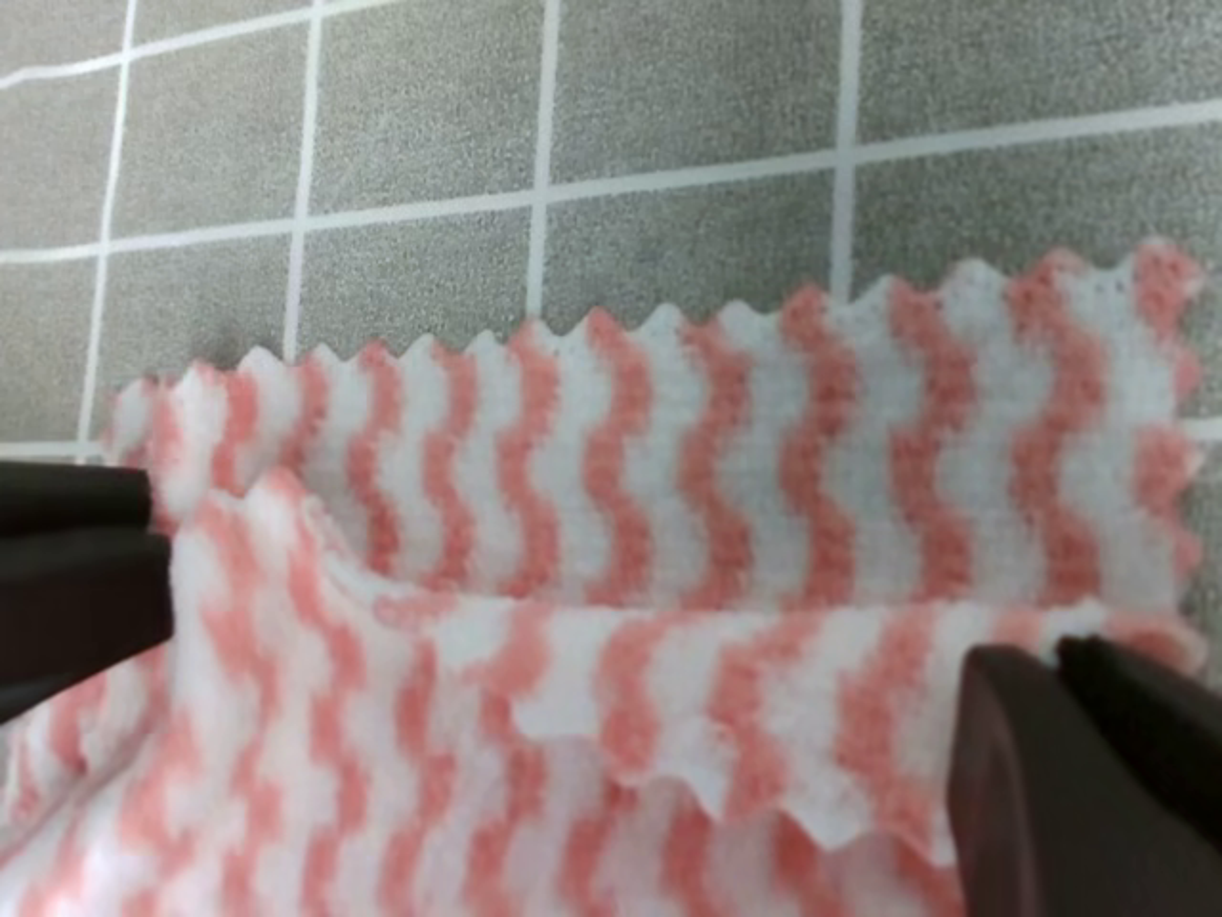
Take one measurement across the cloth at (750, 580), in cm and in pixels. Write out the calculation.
Real size ≈ 12.9 cm
Edges: (175, 586), (1185, 576)
Apparent size = √((1185 - 175)² + (586 - 576)²) = 1010 px
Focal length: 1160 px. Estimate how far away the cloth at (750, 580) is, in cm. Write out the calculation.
Distance = focal length · real size / apparent size = 1160 · 12.9 / 1010 = 14.8 cm
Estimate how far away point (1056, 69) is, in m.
0.153
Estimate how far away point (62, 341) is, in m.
0.234
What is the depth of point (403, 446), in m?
0.182
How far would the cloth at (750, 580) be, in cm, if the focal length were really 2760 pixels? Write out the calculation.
Distance = focal length · real size / apparent size = 2760 · 12.9 / 1010 = 35.3 cm
